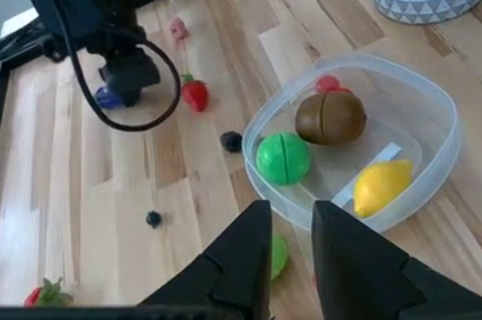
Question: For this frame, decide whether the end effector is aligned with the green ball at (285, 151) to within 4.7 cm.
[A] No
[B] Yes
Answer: [A]

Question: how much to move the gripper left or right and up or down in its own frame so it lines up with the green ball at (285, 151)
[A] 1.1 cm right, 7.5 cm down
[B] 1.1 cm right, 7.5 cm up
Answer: [A]

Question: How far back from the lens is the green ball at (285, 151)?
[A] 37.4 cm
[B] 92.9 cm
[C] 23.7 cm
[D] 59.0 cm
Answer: [A]

